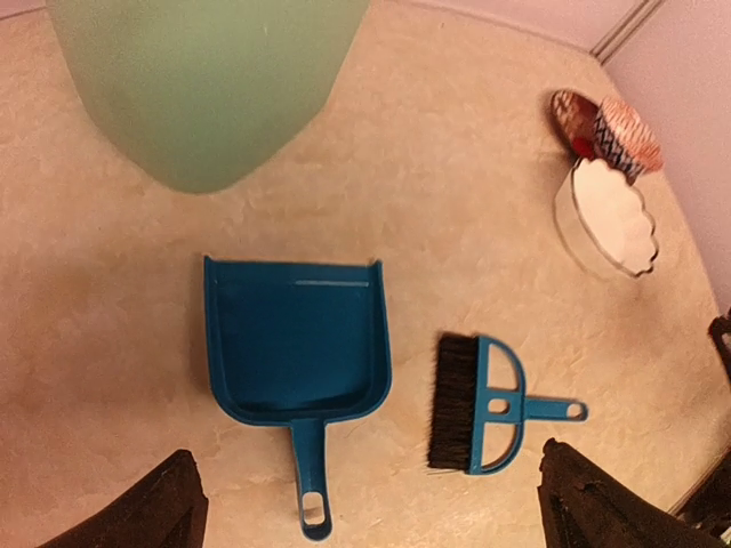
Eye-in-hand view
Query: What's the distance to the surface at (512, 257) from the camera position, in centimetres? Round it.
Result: The depth of the surface at (512, 257) is 35 centimetres.
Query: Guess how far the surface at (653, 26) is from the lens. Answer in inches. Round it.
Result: Along the camera's viewing axis, the surface at (653, 26) is 21 inches out.
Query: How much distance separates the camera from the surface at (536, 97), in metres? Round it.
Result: The surface at (536, 97) appears at a camera distance of 0.47 metres.
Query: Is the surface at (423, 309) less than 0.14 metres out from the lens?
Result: no
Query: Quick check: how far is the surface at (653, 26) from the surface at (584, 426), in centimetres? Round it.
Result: The segment joining the surface at (653, 26) and the surface at (584, 426) has a length of 73 centimetres.
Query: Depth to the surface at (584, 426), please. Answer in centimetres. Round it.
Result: The surface at (584, 426) lies at roughly 31 centimetres from the camera.
